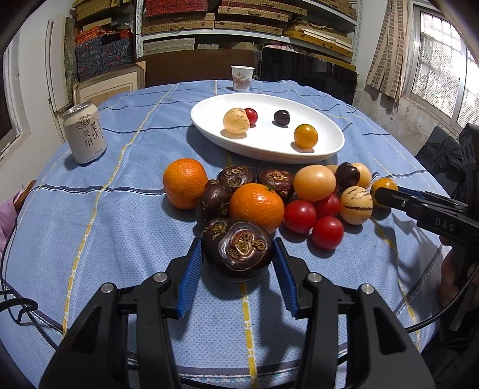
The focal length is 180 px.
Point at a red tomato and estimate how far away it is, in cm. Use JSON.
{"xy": [300, 214], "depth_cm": 14.7}
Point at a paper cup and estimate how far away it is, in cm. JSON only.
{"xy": [242, 73], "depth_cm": 47.2}
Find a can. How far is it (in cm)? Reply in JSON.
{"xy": [85, 138], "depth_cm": 19.1}
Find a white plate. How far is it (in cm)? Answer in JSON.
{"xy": [268, 142], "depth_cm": 26.3}
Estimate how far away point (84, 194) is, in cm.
17.0
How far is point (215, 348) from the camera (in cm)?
8.8
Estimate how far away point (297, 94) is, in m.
0.574
